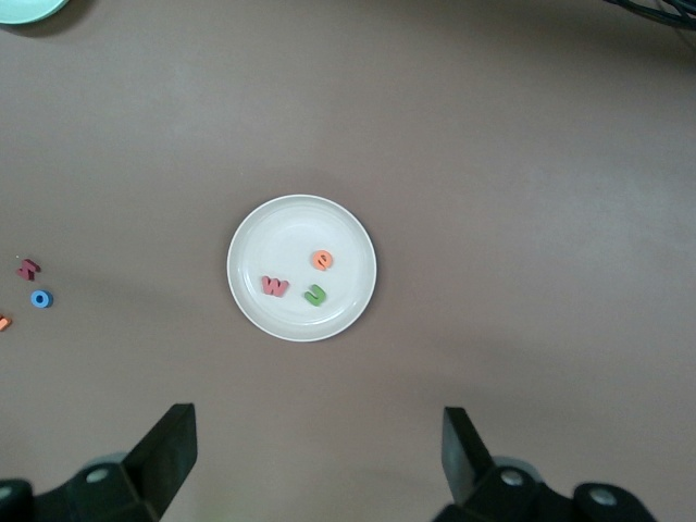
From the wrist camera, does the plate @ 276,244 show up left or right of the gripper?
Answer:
left
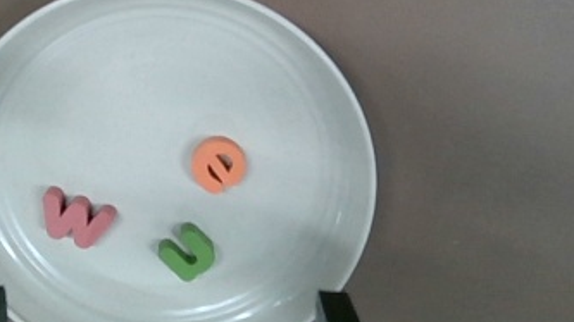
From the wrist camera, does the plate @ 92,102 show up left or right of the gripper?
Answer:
left
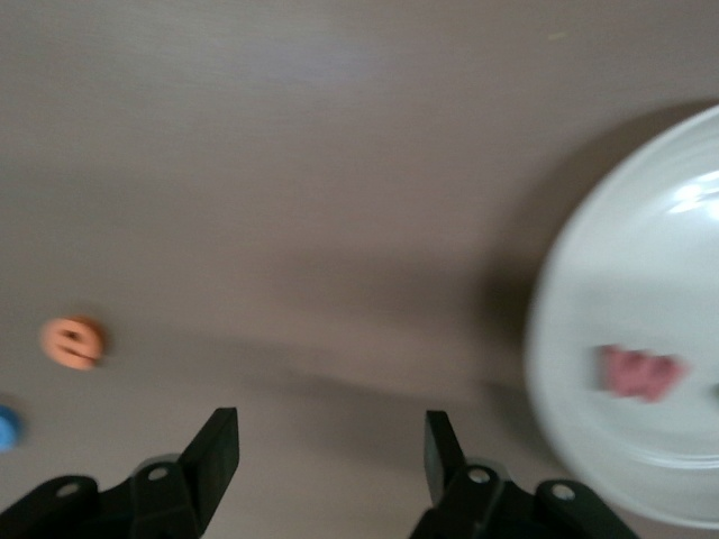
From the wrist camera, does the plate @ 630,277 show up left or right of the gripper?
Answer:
right
